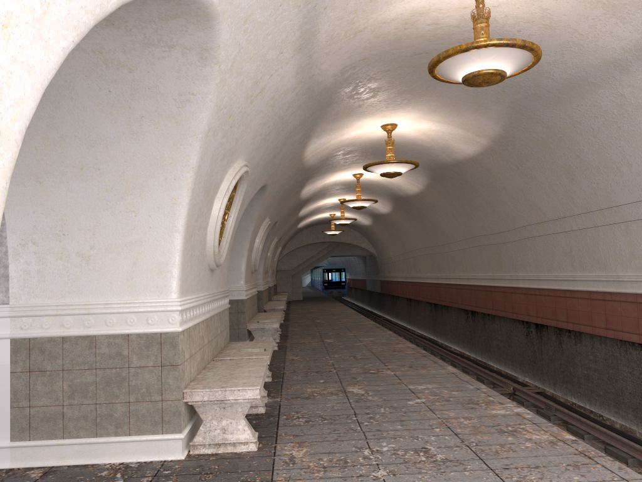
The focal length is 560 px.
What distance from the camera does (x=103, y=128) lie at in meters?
4.00

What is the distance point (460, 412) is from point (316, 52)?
3.74 m

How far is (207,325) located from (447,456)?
2783 mm

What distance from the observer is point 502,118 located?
845cm

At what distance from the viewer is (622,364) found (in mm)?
8147

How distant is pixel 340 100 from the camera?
7634 mm

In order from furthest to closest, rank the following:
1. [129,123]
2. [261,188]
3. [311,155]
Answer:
[311,155]
[261,188]
[129,123]

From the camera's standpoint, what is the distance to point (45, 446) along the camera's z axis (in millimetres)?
4243

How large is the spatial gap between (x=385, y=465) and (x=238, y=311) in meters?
6.66

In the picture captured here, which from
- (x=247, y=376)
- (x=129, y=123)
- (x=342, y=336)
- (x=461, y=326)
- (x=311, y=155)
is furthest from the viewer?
(x=461, y=326)

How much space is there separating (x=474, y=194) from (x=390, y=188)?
4.32 m

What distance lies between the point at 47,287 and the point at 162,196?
1.15m

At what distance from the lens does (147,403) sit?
430cm

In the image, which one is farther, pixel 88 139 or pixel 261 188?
pixel 261 188

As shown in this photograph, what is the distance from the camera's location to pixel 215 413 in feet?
14.6

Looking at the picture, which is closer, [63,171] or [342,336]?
[63,171]

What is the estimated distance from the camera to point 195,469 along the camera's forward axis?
4.04 metres

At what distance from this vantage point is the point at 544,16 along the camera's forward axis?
18.5ft

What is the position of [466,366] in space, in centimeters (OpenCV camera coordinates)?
(347, 297, 1322)

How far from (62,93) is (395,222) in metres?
17.5

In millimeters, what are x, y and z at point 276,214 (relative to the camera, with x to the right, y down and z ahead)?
(-1080, -651, 13583)

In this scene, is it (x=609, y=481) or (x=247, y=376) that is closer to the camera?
(x=609, y=481)

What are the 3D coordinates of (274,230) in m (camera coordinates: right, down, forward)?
(-1.33, -0.29, 15.82)
